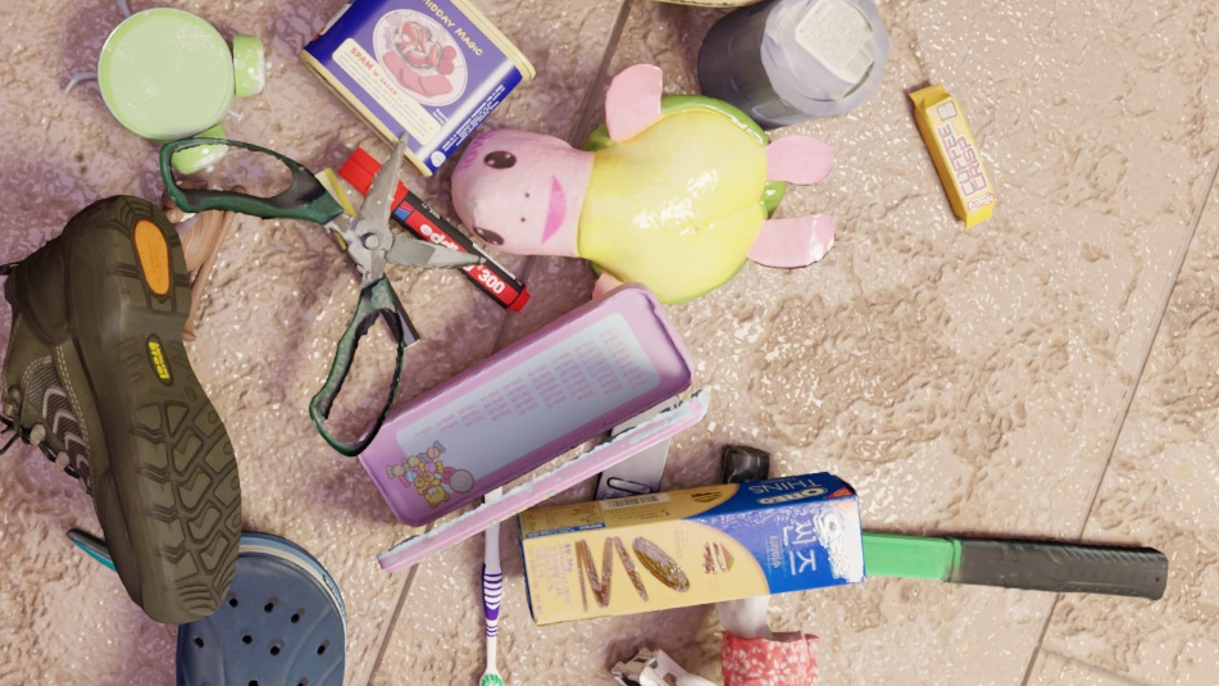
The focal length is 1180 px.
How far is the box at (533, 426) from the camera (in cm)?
68.8
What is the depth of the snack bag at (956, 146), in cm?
78.7
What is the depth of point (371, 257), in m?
0.734
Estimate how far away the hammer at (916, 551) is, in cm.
78.9
